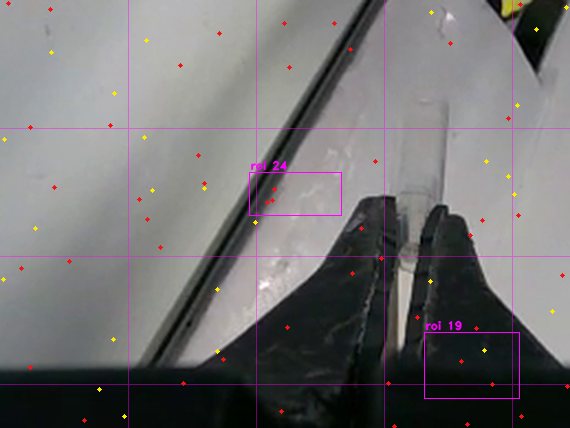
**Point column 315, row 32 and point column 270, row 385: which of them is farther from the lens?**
point column 315, row 32

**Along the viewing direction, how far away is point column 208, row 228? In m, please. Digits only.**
0.399

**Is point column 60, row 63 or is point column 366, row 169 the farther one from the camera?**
point column 366, row 169

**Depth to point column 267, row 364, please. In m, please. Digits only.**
0.083

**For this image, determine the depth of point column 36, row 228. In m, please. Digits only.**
0.356

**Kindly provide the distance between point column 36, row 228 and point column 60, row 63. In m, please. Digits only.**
0.067

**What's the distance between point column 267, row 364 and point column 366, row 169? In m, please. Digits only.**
0.370

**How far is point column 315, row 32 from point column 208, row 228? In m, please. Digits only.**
0.120

